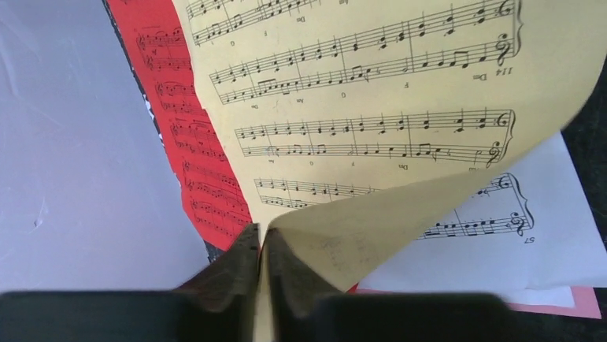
A robot computes the horizontal offset from the white page at x=545, y=244 to the red folder at x=175, y=102 in image pixels, with x increasing rightward. Is that offset negative or positive? negative
If the image centre were the origin and the x-axis pointed right, would the red folder at x=175, y=102's x value be positive or negative? negative
Comparing closeness to the camera, which of these claims is a mistake: the white page at x=545, y=244 is nearer or the red folder at x=175, y=102 is nearer? the red folder is nearer
If this photo were printed on thin paper, held up to a light and viewed from the back, on which side would the white page at x=545, y=244 be: left or right? left
